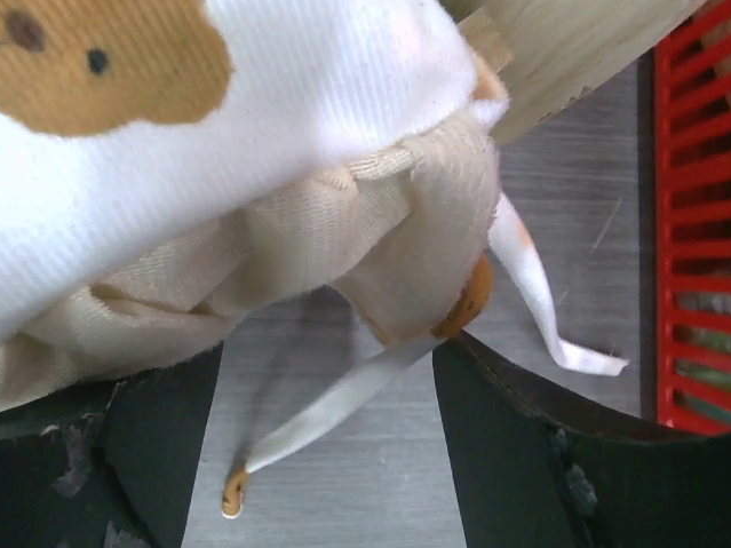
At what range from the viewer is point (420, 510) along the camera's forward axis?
0.222 meters

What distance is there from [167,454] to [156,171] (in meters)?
0.066

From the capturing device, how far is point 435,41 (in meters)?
0.073

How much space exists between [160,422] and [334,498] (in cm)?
13.9

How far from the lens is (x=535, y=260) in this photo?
0.674 ft

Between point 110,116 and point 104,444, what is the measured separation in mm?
49

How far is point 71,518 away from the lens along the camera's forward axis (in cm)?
6.5

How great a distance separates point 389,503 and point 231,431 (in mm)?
77

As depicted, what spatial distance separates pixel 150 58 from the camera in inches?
2.33

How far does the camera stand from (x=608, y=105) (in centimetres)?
24.4

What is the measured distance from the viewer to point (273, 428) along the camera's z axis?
0.211 metres

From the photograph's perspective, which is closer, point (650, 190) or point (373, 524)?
point (373, 524)

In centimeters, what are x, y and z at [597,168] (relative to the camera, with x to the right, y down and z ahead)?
(11.0, -5.0, 24.3)

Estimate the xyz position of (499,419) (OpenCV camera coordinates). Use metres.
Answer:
(0.024, 0.027, 0.092)

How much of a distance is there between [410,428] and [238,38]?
0.193 m

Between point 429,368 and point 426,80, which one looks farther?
point 429,368

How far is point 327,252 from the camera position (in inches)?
3.15

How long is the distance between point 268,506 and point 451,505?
3.22 inches

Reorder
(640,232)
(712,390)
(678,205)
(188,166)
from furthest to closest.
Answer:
(640,232) → (678,205) → (712,390) → (188,166)

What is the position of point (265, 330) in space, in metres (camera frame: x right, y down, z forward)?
(-0.043, 0.024, 0.212)

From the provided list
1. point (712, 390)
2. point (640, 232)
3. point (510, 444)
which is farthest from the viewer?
point (640, 232)

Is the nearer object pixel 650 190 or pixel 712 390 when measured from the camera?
pixel 712 390

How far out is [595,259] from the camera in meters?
0.241
